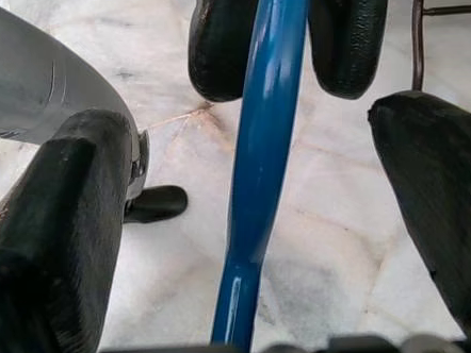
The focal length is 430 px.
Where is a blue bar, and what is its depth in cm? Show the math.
Location: (264, 154)
Opposite edges: (241, 115), (293, 122)
Size in pixels = √((293 − 241)² + (122 − 115)²) = 52 px
Physical size ≈ 1.0 cm
Distance = focal length × physical size / size in pixels = 430 × 1.0 / 52 = 8.3 cm
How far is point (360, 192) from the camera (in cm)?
86.7
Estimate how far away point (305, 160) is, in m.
0.899
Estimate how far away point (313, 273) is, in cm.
80.4
